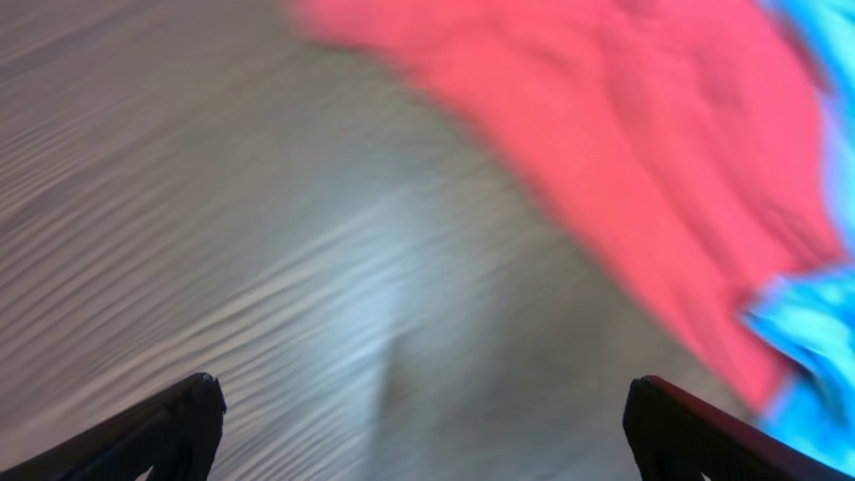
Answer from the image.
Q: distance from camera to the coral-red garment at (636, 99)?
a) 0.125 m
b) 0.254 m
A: b
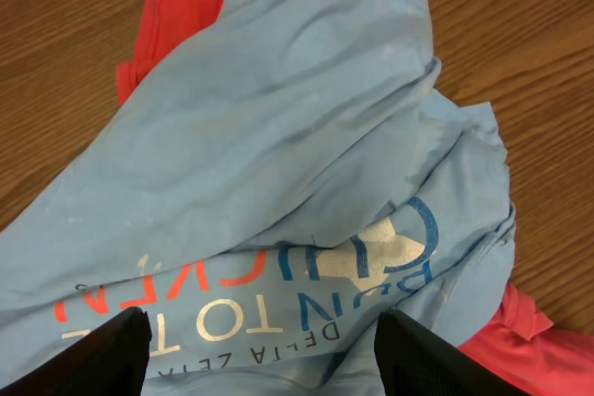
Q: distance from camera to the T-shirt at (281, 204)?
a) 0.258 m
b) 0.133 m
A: a
